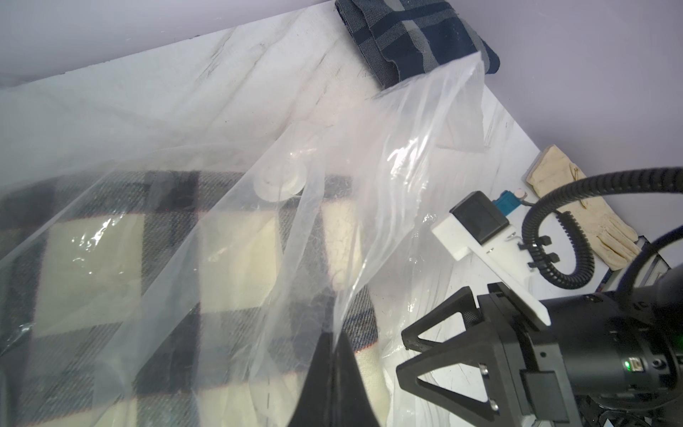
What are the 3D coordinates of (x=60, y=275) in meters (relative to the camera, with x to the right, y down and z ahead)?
(-0.217, 0.048, 0.187)

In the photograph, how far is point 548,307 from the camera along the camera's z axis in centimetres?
16.3

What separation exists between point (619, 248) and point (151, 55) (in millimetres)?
862

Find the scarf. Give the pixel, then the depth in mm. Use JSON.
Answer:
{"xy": [111, 240], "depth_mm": 200}

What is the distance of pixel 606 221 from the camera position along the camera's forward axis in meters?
0.469

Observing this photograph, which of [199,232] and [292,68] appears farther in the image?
[292,68]

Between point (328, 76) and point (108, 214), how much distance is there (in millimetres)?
363

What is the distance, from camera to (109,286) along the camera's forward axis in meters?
0.192

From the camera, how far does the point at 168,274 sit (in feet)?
0.669

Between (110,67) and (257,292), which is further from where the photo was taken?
(110,67)

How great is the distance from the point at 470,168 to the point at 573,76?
0.982ft

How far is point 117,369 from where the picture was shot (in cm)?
17.9

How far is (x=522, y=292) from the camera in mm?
151

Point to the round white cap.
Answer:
[281,181]

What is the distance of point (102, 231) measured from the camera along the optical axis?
0.200m

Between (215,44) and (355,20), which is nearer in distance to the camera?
(215,44)

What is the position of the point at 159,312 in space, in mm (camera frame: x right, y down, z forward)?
(-147, 79, 196)

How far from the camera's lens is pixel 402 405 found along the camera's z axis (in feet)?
0.951

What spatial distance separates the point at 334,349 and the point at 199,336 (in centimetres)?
17.3
